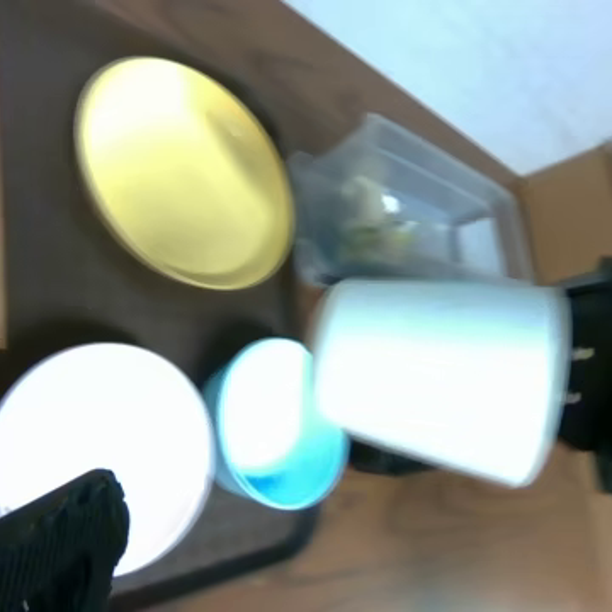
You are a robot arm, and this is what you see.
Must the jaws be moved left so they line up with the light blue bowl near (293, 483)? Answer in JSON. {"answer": true}
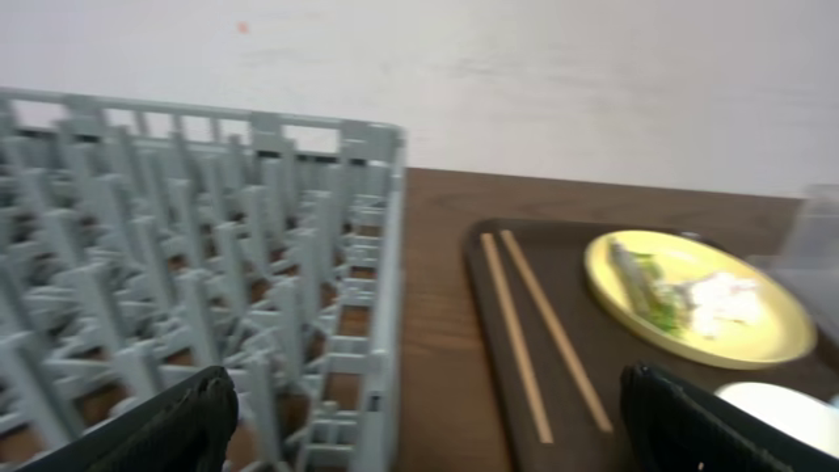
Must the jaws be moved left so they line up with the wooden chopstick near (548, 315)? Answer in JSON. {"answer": false}
